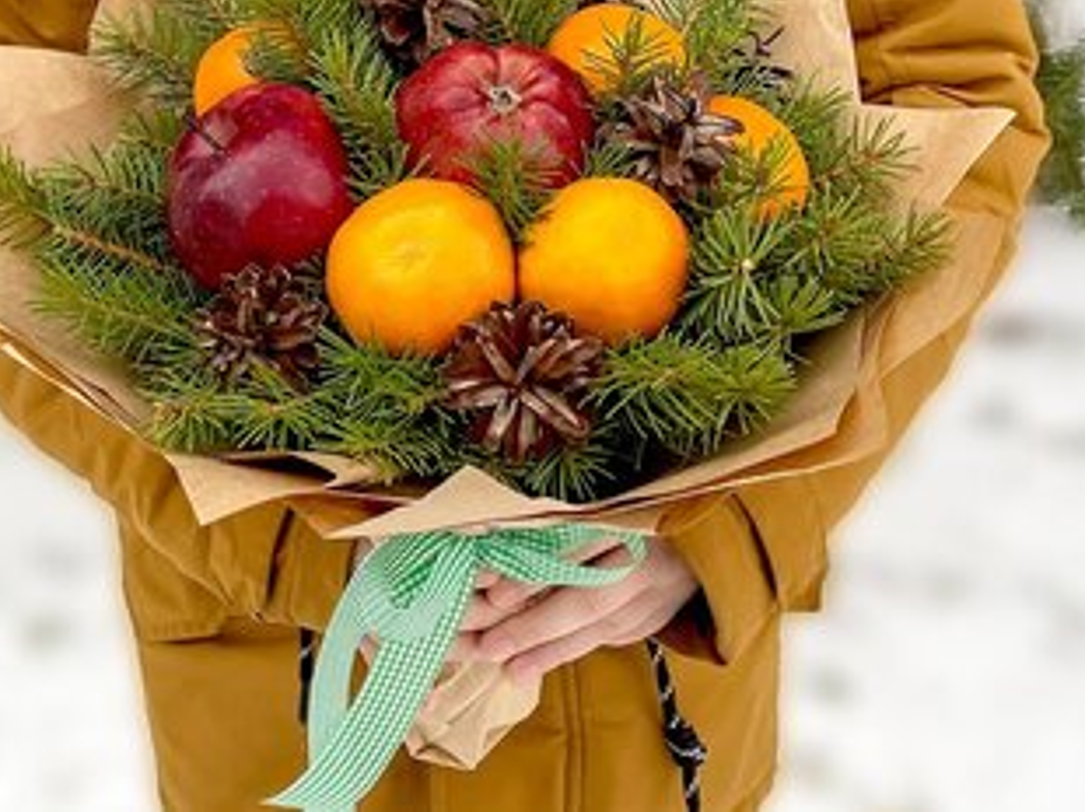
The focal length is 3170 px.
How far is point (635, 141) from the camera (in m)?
1.188
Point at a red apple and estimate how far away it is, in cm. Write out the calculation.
Location: (257, 183)
Opposite edges: (190, 274), (316, 99)
Apparent size = √((316 − 190)² + (274 − 99)²) = 216 px
Actual size ≈ 8.1 cm
Depth = focal length × actual size / apparent size = 3170 × 8.1 / 216 = 118.9 cm
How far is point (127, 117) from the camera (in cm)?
131.9
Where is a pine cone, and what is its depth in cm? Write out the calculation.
Location: (523, 379)
Opposite edges: (491, 306), (551, 449)
Apparent size = √((551 − 491)² + (449 − 306)²) = 155 px
Actual size ≈ 5.6 cm
Depth = focal length × actual size / apparent size = 3170 × 5.6 / 155 = 114.5 cm
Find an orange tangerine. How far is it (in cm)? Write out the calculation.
Location: (418, 264)
Opposite edges: (334, 309), (502, 218)
Apparent size = √((502 − 334)² + (309 − 218)²) = 191 px
Actual size ≈ 7.0 cm
Depth = focal length × actual size / apparent size = 3170 × 7.0 / 191 = 116.2 cm
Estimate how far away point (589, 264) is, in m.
1.158
